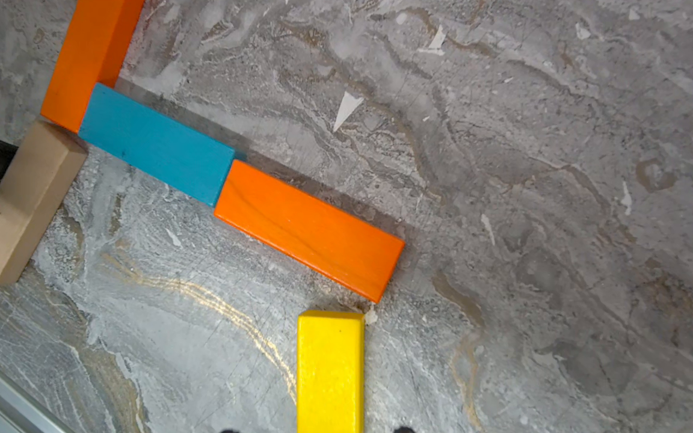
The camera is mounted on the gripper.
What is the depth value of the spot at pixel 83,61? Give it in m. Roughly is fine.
Looks like 0.21 m.
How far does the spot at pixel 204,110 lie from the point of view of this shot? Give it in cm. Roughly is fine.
The camera is 21 cm from the spot at pixel 204,110.
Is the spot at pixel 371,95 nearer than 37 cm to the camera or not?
yes
